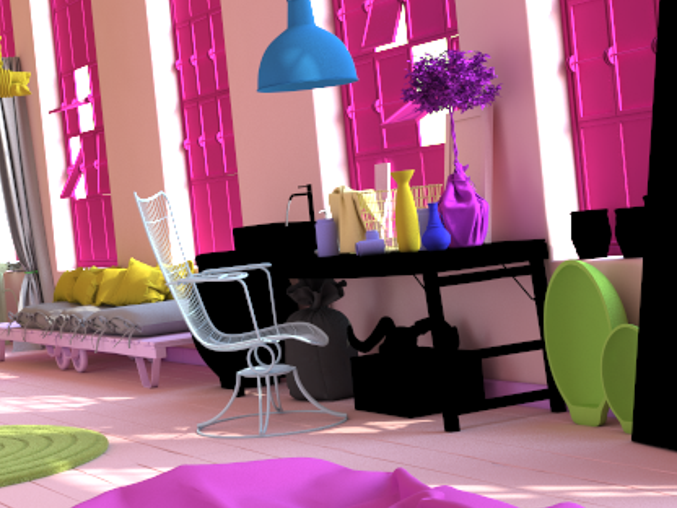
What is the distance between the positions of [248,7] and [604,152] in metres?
3.19

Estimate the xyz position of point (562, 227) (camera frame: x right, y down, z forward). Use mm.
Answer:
(1044, -127, 7016)

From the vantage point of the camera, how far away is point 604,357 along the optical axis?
20.6 feet

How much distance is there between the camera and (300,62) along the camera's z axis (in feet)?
23.8

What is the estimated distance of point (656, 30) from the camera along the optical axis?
6.52 metres

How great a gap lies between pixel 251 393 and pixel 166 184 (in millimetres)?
2626

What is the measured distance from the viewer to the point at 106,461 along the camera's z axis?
6565mm

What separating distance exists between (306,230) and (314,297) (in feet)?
1.26

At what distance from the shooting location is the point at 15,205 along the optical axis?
1307cm

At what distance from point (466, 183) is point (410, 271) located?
533 mm

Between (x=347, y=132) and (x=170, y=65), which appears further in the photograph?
(x=170, y=65)

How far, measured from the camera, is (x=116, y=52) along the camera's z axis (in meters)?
11.2

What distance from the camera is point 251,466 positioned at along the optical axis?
355 centimetres

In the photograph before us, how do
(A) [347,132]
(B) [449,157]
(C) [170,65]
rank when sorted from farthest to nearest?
(C) [170,65] → (A) [347,132] → (B) [449,157]

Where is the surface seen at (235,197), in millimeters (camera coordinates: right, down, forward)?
(-732, -397, 10208)

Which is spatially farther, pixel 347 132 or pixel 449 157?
pixel 347 132

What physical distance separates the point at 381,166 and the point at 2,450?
2.88 m

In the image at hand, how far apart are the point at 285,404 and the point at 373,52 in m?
2.11

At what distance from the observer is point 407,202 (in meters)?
6.89

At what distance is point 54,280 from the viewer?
42.9 feet

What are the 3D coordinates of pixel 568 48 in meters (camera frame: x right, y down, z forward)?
(1.07, -0.97, 7.02)

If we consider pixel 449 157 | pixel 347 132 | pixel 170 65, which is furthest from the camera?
pixel 170 65
